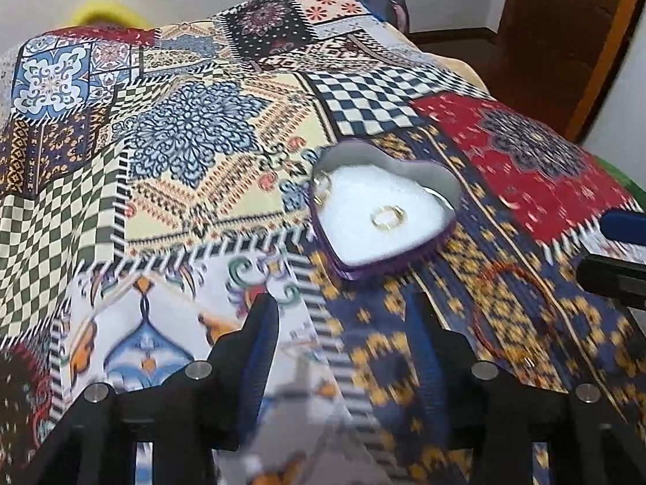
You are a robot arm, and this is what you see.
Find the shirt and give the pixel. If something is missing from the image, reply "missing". missing
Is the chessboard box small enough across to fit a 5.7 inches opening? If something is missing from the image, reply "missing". missing
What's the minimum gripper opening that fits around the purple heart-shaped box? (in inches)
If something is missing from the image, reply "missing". 3.5 inches
